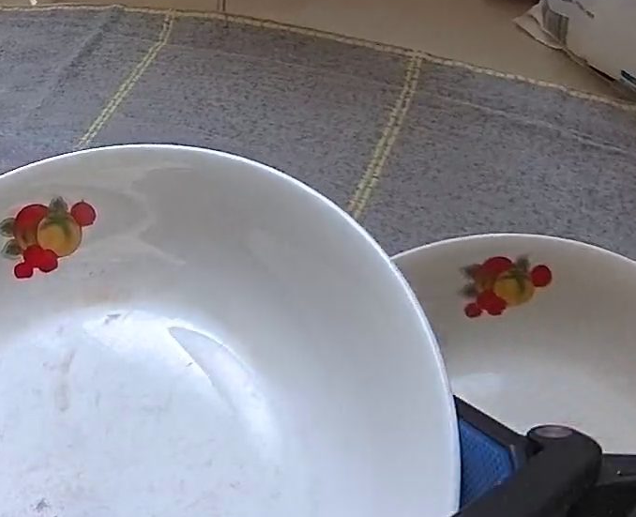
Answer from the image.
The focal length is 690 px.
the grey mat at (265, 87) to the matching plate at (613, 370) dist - 20.9 cm
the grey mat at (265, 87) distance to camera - 33.5 cm
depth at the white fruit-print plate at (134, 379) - 15.7 cm
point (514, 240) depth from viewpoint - 22.2 cm
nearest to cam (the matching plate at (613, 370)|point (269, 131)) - the matching plate at (613, 370)
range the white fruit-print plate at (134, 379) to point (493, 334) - 12.8 cm
